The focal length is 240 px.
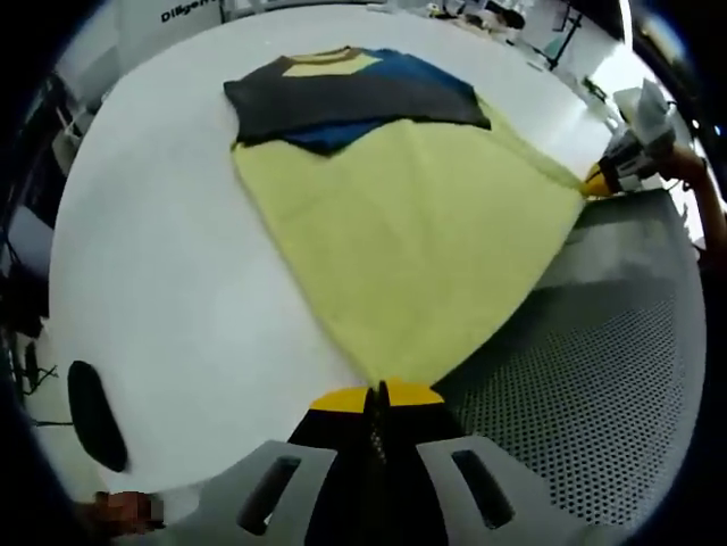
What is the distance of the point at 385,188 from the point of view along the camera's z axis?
0.180m

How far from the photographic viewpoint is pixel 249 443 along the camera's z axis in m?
0.108

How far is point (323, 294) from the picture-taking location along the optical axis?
0.145 metres

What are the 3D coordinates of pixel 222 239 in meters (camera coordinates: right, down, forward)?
(-0.103, -0.023, 0.147)

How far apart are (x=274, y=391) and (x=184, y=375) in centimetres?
6.5

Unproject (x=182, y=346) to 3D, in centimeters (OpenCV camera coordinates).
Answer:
(-12.2, 4.9, 11.8)

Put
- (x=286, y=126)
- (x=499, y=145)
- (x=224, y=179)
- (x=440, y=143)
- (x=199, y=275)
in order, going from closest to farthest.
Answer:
(x=199, y=275) < (x=224, y=179) < (x=286, y=126) < (x=440, y=143) < (x=499, y=145)

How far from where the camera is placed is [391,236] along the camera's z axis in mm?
166

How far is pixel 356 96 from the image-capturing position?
0.218 metres

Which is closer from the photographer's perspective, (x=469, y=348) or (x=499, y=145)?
(x=469, y=348)

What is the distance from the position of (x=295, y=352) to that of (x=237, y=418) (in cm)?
5.9

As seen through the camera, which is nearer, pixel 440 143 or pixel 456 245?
pixel 456 245

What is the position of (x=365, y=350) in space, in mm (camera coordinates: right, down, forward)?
(-2, 44, 132)

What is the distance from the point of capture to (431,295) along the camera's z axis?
14.8 cm

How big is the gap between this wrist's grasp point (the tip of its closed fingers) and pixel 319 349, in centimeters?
2.9

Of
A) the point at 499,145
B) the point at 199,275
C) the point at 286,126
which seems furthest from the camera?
the point at 499,145

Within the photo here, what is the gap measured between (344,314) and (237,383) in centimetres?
8.0

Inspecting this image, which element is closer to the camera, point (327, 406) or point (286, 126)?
point (327, 406)

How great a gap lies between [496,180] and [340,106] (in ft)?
0.587

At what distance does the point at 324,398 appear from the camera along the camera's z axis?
0.087 m

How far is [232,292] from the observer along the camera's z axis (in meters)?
0.137

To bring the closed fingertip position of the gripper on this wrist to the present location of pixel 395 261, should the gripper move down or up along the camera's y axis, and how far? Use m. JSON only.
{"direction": "up", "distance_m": 0.058}

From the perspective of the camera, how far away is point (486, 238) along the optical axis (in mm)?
177

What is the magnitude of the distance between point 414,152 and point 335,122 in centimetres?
8.1

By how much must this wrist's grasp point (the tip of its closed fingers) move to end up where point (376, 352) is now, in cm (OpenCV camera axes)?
(0.7, -0.6, 0.7)

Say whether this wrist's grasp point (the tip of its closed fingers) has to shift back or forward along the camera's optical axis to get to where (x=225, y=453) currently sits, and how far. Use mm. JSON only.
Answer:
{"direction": "back", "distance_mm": 23}

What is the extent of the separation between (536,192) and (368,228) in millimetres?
209
